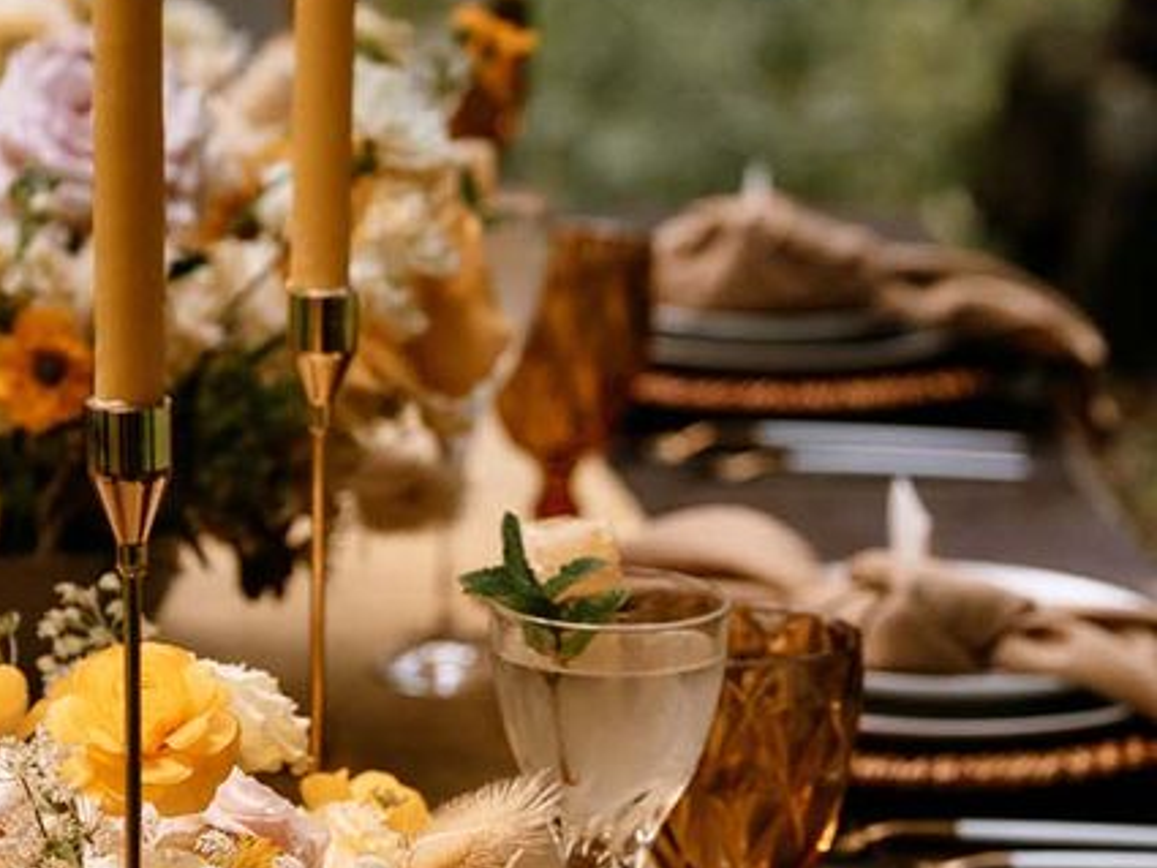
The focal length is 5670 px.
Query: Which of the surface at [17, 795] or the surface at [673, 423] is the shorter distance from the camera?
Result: Going with the surface at [17, 795].
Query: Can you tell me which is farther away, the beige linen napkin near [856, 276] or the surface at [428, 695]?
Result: The beige linen napkin near [856, 276] is the farther one.
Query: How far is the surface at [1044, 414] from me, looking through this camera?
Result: 3.06 metres, roughly.
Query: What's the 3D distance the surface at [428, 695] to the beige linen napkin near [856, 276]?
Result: They're about 0.67 metres apart.
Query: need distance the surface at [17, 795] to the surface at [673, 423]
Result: About 1.33 metres.
